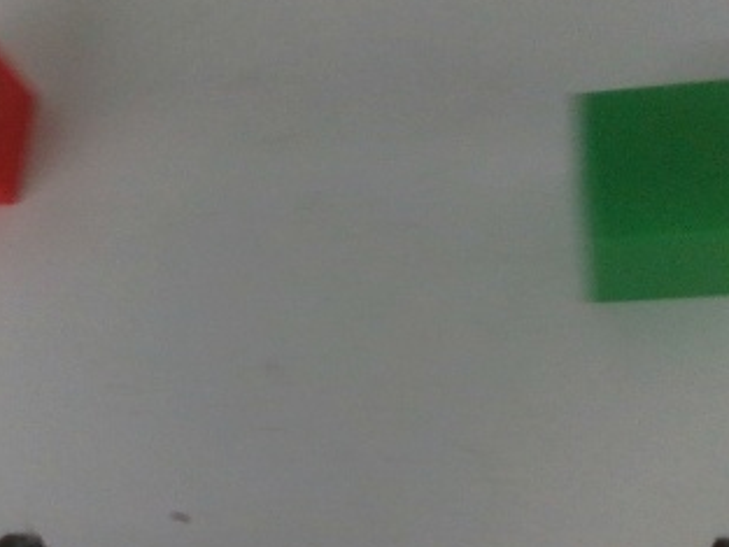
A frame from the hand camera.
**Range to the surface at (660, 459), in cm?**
32.7 cm

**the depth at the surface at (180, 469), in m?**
0.350 m

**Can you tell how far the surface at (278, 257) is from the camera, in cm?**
37.9 cm

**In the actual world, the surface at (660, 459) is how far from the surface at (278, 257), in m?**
0.147 m

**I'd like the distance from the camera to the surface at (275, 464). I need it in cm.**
34.6 cm

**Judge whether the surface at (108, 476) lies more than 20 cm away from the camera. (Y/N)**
Y

